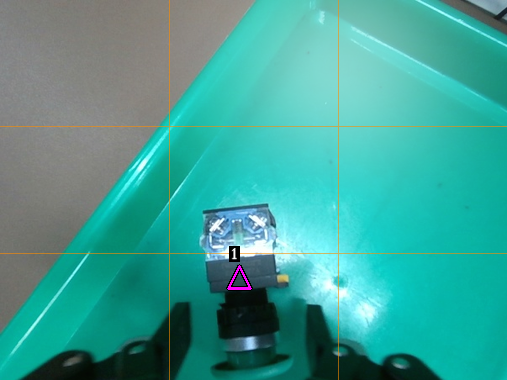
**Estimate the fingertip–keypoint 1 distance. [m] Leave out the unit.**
0.029

